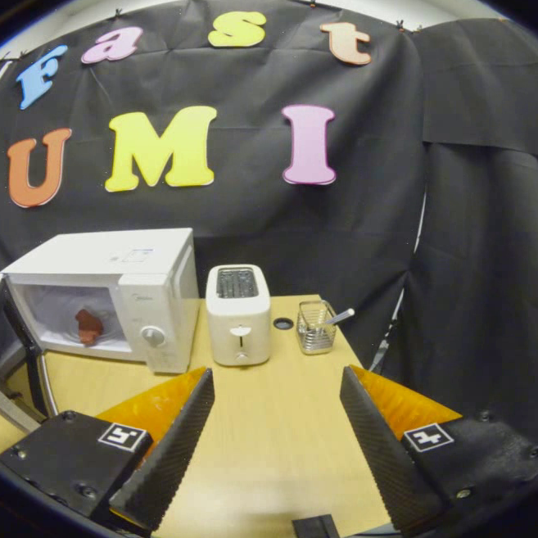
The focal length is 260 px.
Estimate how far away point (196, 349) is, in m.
0.576
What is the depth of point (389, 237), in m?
0.906
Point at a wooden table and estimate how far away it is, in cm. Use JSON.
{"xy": [266, 436], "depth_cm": 36.1}
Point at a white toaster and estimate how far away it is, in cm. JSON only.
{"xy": [237, 314], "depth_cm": 47.5}
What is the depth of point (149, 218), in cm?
77.1
